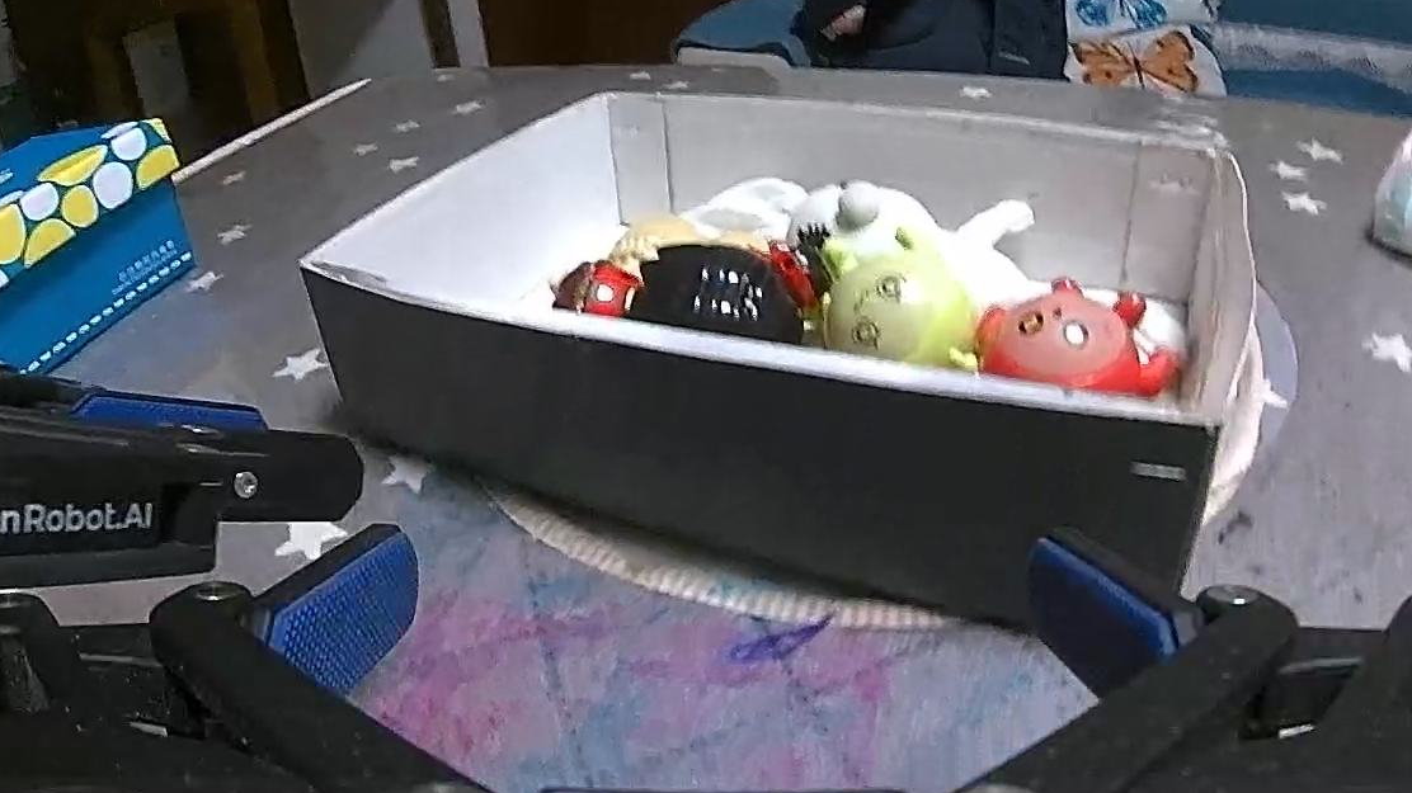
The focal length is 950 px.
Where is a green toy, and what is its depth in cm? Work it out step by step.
Position in the image: (900, 306)
Edge pixels: (828, 294), (970, 299)
Apparent span = sqrt((970 - 828)^2 + (299 - 294)^2) = 142 px
True span: about 4.5 cm
Depth = focal length * true span / apparent span = 950 * 4.5 / 142 = 30.1 cm
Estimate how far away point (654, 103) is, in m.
0.428
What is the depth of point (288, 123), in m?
0.759
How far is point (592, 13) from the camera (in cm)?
266.0
